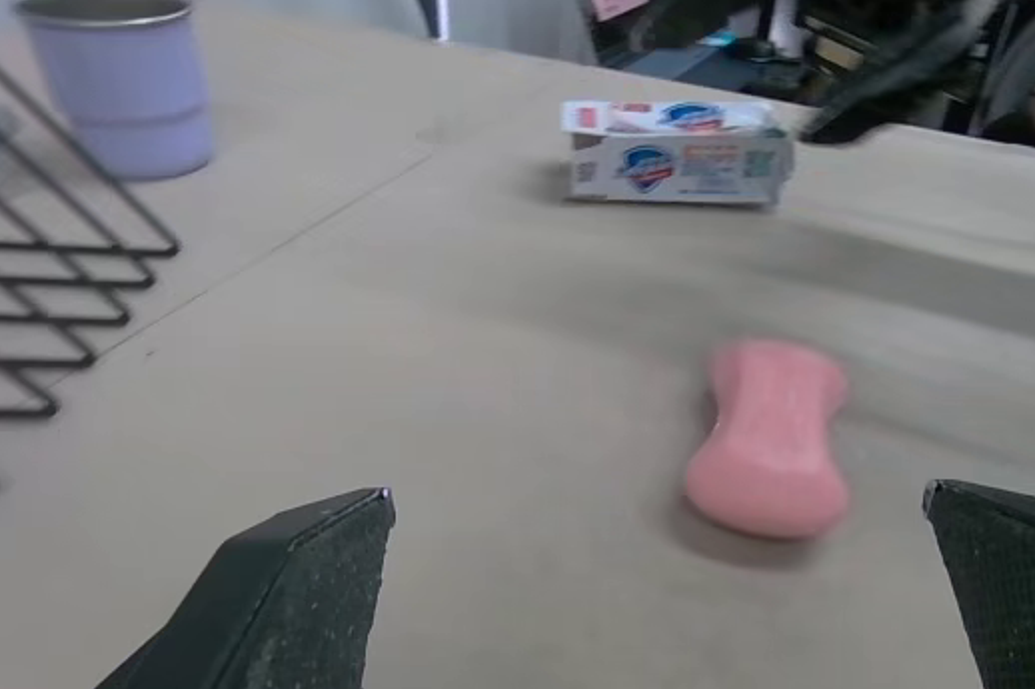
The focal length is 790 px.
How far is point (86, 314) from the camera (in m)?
0.324
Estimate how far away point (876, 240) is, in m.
0.451
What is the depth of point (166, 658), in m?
0.061
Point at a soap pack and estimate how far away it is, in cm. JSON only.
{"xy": [680, 148], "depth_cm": 42.3}
